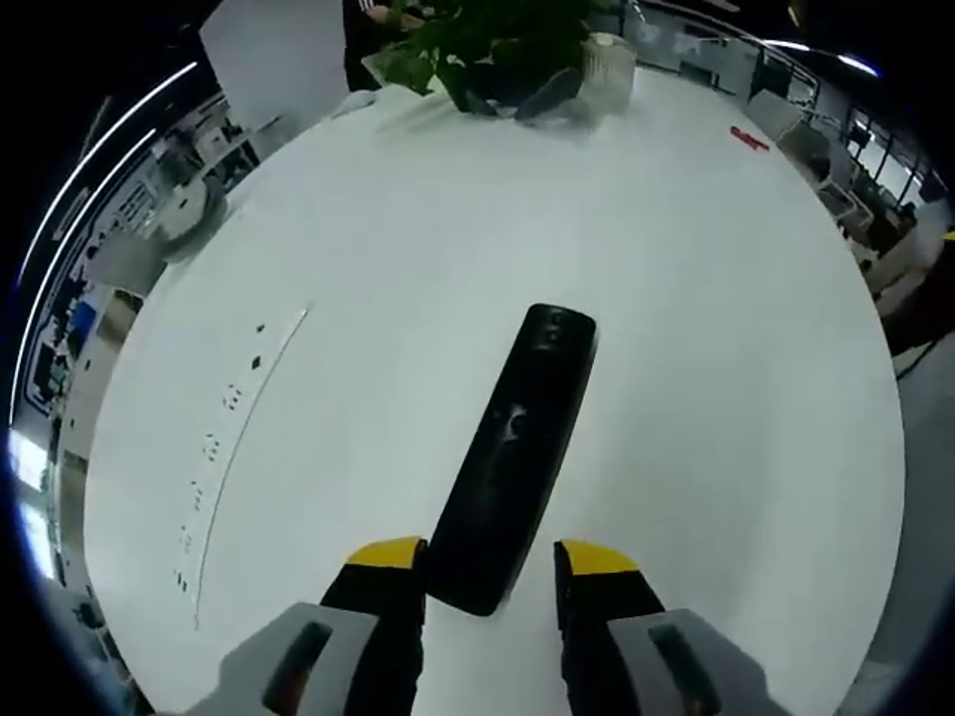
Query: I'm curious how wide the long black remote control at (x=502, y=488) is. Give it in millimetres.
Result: About 40 millimetres.
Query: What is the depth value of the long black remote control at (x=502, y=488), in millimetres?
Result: 128 millimetres.
